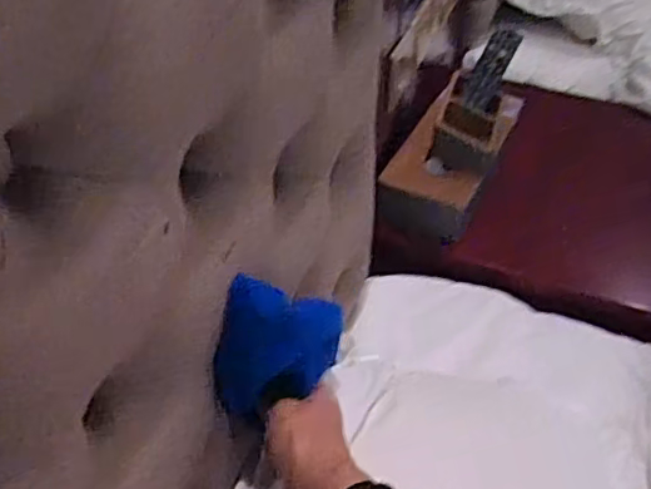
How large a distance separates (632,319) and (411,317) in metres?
0.376

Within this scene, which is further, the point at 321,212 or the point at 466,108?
the point at 466,108

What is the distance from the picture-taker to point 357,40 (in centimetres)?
60.7

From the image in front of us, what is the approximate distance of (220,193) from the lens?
43.1 cm

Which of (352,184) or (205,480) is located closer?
(205,480)

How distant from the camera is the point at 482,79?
1.041m

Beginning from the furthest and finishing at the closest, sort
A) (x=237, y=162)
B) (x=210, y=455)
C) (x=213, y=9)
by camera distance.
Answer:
1. (x=210, y=455)
2. (x=237, y=162)
3. (x=213, y=9)

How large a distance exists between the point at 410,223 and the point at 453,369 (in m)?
0.288

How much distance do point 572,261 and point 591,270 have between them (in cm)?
7.3

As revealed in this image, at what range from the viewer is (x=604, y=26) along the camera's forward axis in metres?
1.420

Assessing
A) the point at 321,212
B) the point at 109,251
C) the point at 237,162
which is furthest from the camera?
the point at 321,212

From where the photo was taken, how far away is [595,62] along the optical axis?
141.2 centimetres

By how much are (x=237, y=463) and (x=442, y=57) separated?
1.037 meters

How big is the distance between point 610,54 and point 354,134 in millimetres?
976

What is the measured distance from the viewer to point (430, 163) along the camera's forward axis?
1009 mm

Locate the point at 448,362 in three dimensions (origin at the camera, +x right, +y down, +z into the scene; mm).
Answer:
(152, 146, 864)

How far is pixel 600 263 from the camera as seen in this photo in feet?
4.006

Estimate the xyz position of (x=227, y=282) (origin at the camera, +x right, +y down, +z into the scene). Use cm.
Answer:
(-6.3, 2.5, 45.7)

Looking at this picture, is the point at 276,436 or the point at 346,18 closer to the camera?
the point at 276,436

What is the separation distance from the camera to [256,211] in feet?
1.594

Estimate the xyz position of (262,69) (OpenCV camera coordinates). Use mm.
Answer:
(-40, -110, 445)

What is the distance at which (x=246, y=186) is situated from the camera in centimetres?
45.9

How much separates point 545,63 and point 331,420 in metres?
1.206
